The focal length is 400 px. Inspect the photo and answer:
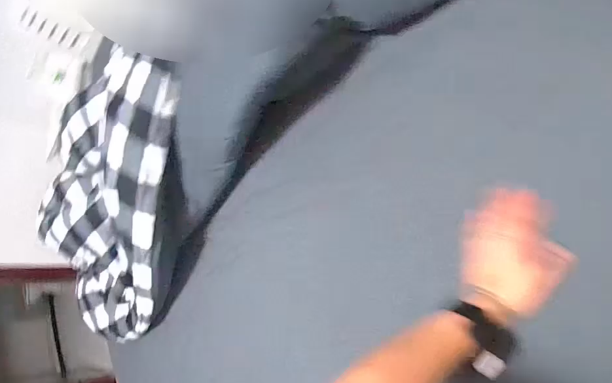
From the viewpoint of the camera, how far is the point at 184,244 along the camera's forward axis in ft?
2.681

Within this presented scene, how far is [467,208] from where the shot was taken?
47.6cm

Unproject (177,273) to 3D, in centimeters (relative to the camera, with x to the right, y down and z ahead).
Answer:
(-29.1, 16.7, 84.8)

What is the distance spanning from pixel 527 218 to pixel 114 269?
922 mm

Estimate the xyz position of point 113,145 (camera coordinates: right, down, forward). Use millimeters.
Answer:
(-370, -91, 695)

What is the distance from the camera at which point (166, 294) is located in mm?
869

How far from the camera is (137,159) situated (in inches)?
26.24

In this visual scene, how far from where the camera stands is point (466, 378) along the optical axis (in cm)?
39.7

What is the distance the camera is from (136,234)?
704mm

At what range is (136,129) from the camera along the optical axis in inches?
26.19

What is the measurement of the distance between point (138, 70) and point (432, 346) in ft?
2.169

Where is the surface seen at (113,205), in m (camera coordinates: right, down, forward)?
(-0.376, 0.016, 0.713)

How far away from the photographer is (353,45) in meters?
0.583

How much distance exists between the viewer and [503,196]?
44.0 centimetres

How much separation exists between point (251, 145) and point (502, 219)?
446mm
